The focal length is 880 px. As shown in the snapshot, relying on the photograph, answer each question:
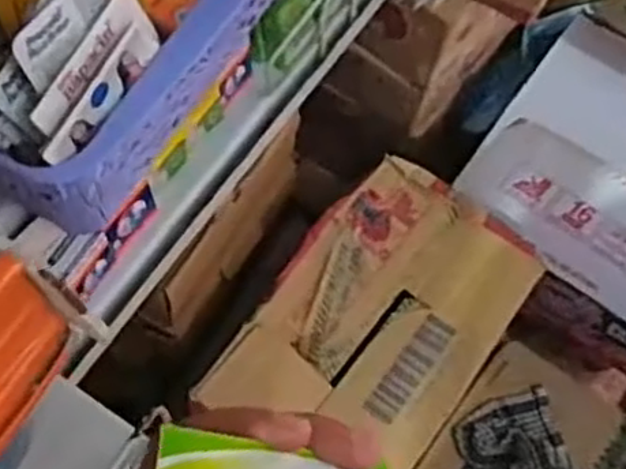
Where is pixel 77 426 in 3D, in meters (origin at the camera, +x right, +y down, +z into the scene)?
(-0.124, 0.100, 0.446)

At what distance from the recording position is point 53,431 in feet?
1.447

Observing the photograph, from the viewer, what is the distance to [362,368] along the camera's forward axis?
2.867 ft

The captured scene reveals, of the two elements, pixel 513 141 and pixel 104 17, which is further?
pixel 513 141

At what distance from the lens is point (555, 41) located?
1093 millimetres

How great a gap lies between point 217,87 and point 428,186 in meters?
0.374

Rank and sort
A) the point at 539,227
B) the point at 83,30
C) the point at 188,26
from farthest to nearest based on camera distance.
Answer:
the point at 539,227, the point at 188,26, the point at 83,30

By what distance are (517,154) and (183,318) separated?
38.5 cm

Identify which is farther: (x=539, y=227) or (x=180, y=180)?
(x=539, y=227)

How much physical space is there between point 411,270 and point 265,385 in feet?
0.644

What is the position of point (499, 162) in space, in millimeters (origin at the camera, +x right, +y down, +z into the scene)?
(193, -73, 943)

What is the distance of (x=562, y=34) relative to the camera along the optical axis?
3.563 feet

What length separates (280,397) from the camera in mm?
839

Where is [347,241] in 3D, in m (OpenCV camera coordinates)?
(0.034, 0.008, 0.912)

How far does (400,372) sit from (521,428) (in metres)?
0.249

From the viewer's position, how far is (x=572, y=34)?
3.558ft

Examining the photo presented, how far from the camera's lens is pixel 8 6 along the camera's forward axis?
13.57 inches

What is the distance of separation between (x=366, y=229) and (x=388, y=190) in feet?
0.157

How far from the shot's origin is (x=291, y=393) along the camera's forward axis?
33.14 inches

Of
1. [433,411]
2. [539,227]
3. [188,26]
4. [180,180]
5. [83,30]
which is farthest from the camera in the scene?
[539,227]

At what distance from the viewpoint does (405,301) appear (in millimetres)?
908

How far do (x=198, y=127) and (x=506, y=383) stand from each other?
25.72 inches
